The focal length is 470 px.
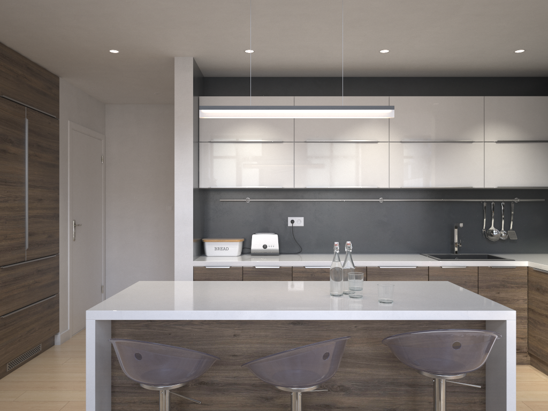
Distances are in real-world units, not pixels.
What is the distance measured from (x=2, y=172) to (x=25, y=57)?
1000mm

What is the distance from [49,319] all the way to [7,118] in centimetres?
180

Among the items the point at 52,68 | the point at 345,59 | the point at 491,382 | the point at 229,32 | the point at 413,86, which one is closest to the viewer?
the point at 491,382

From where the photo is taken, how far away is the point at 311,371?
181 cm

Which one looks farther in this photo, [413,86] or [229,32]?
[413,86]

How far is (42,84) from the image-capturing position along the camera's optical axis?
411 cm

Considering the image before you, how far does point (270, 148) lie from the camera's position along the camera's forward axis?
13.5 ft

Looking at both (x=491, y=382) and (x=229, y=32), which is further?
(x=229, y=32)

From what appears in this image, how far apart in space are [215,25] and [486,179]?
261 cm

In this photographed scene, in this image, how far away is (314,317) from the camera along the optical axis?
2030 mm

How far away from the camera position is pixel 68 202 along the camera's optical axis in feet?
15.1

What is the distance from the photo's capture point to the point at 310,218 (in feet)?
14.5

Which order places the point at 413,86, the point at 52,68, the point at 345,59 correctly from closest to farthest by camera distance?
the point at 345,59 → the point at 52,68 → the point at 413,86

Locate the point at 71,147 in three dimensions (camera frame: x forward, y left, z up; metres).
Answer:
(4.67, 1.99, 0.57)

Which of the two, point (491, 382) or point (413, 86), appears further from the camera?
point (413, 86)

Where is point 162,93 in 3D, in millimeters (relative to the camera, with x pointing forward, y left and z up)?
(5080, 1194, 1200)

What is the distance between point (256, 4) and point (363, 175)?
1.81m

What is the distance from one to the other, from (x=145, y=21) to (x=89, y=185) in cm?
256

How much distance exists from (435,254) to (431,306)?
7.56 ft

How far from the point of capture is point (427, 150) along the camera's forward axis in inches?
162

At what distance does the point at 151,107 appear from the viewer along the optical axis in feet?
18.5

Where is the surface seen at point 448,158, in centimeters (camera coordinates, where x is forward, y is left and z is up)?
(411, -151, 41)

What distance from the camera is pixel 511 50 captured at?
368 centimetres
